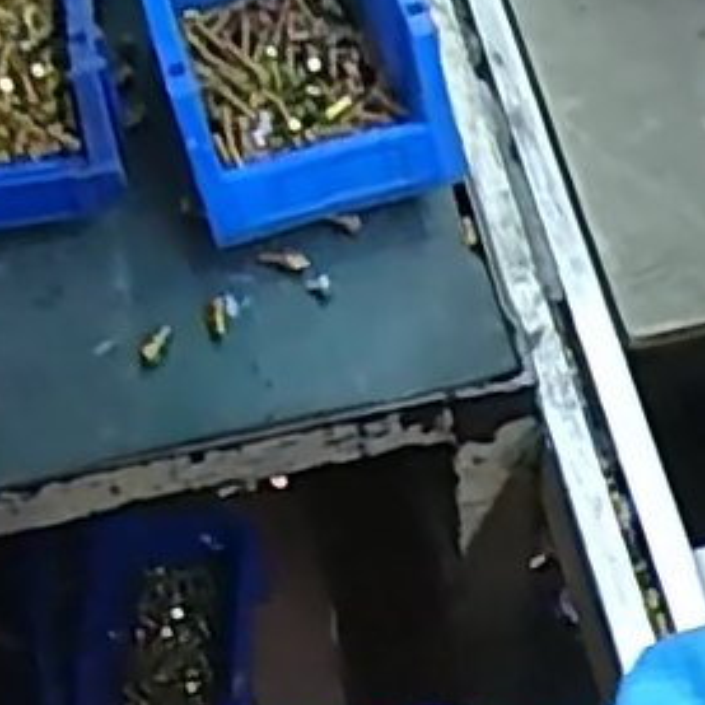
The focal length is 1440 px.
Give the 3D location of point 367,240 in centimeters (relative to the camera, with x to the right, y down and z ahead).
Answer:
(0.7, -4.7, 61.7)

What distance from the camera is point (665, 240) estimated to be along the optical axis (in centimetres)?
63.4

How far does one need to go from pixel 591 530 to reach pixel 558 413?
0.053 m

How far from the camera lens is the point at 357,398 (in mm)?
574

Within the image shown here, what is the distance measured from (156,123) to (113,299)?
0.088 metres

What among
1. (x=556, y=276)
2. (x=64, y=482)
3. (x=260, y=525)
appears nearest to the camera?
(x=64, y=482)

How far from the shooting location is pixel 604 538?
1.861 feet

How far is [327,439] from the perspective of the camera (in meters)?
0.580

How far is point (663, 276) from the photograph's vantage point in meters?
0.621

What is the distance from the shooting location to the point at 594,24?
70.1cm

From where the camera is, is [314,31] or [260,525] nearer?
[314,31]

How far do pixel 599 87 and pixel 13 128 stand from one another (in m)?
0.263

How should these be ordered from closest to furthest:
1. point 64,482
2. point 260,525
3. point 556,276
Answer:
1. point 64,482
2. point 556,276
3. point 260,525

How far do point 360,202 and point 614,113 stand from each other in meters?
0.143

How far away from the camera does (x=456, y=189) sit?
0.603 m

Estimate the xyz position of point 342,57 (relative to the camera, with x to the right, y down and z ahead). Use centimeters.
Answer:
(-0.4, -12.9, 63.9)

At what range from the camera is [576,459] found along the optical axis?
587 mm

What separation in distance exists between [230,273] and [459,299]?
0.312ft

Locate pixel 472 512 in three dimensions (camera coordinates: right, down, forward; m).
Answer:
(0.055, 0.073, 0.654)

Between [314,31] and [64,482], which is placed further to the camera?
[314,31]

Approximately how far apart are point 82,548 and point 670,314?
1.544ft

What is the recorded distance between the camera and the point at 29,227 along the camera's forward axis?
2.009 ft

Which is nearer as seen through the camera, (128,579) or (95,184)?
(95,184)
